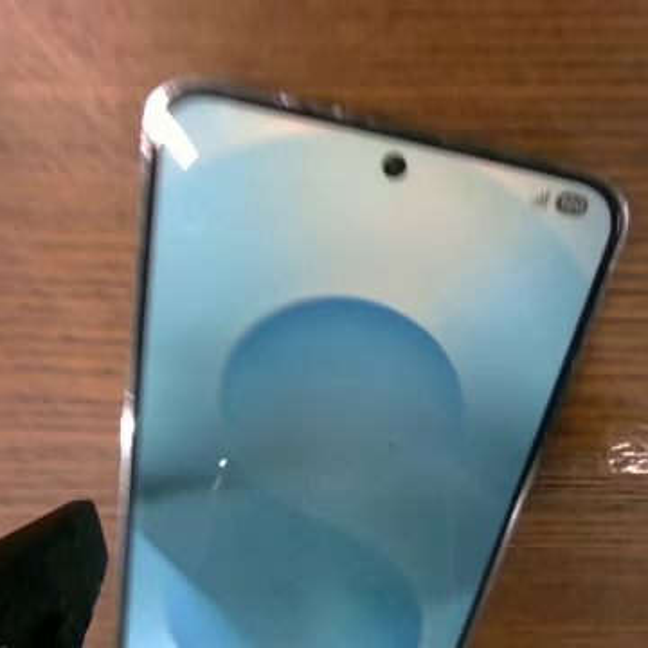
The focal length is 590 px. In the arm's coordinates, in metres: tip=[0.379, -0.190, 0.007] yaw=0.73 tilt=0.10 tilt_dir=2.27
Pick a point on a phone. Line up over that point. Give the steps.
Phone: at (378, 260)
Going straight down, the gripper lands at: (384, 486)
Gap right in the picture ≈ -0.001 m
Gap up in the picture ≈ 0.042 m
Picture right, in the arm's axes = (cos(yaw), sin(yaw)) = (cos(0.73), sin(0.73)) = (0.745, 0.667)
Picture up, in the arm's axes = (-sin(yaw), cos(yaw)) = (-0.667, 0.745)
Move = gap right × picture right + gap up × picture up = -0.001 × (0.745, 0.667) + 0.042 × (-0.667, 0.745) = (-0.029, 0.031) m
New position = tip + move = (0.379, -0.190) + (-0.029, 0.031) = (0.350, -0.159) m
Length of the move = √((-0.029)² + 0.031²) = 0.042 m
Lined up before moving (within 0.02 m)? 0.042 ≥ 0.02, so no
